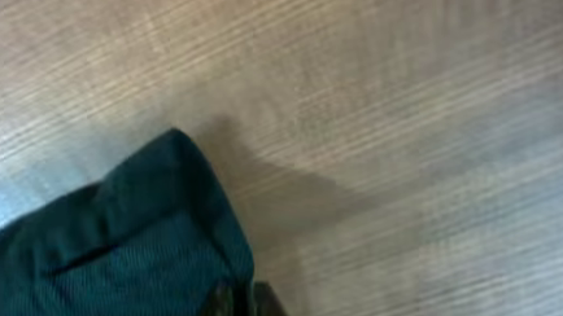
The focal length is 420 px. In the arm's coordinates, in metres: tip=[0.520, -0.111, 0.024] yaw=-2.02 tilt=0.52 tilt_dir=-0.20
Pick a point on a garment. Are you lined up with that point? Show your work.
Garment: pixel (66, 299)
Spot straight below the gripper: (263, 269)
Offset right in the image ≈ -0.061 m
Offset up in the image ≈ -0.010 m
Image right, in the arm's axes = (cos(yaw), sin(yaw)) = (cos(-2.02), sin(-2.02)) = (-0.434, -0.901)
Image up, in the arm's axes = (-sin(yaw), cos(yaw)) = (0.901, -0.434)
Move = offset right × image right + offset up × image up = -0.061 × (-0.434, -0.901) + (-0.010) × (0.901, -0.434) = (0.017, 0.059) m
Goal = tip + move = (0.520, -0.111) + (0.017, 0.059) = (0.537, -0.052) m
Distance to move = √(0.017² + 0.059²) = 0.061 m
Lined up (within 0.02 m)? 0.061 ≥ 0.02, so no
